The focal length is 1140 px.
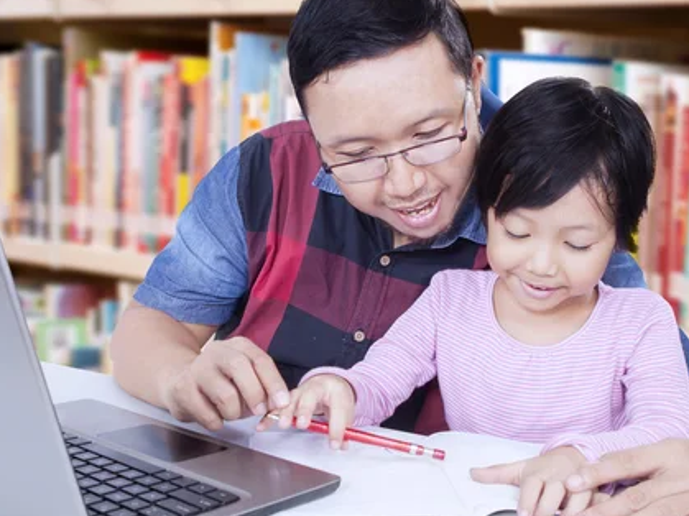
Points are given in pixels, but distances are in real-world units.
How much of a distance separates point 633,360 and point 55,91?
1.52 meters

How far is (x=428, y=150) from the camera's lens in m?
1.04

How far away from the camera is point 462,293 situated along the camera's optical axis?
1.08 meters

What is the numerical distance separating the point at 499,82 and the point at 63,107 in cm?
101

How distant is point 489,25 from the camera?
6.59 ft

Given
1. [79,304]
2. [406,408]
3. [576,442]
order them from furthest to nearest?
1. [79,304]
2. [406,408]
3. [576,442]

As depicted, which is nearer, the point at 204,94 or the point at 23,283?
the point at 204,94

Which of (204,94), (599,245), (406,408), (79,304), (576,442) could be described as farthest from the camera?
(79,304)

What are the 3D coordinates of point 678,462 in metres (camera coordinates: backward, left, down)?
(-0.79, -0.23, 0.14)

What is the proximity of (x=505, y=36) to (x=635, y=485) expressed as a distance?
4.44ft

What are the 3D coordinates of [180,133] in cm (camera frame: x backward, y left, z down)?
(-199, 29, -22)

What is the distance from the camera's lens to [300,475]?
0.80 m

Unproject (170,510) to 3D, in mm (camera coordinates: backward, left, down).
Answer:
(-715, 110, 159)

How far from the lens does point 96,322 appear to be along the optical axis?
2316mm

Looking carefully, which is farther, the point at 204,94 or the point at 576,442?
the point at 204,94

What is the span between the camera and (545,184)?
952 mm

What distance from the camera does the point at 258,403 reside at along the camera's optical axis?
89 cm

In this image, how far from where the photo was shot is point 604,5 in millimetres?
1490

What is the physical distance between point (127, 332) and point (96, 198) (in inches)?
37.7

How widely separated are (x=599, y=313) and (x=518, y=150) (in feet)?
0.53

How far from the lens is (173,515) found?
2.32ft

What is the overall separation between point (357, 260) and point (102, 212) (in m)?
1.01
